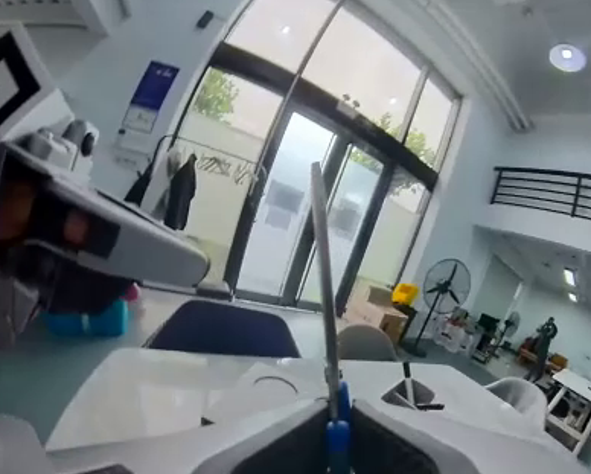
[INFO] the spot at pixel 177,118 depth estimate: 2.21 metres
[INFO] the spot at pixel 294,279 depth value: 2.91 metres
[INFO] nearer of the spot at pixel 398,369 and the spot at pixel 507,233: The spot at pixel 398,369
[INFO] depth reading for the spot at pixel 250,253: 2.73 metres
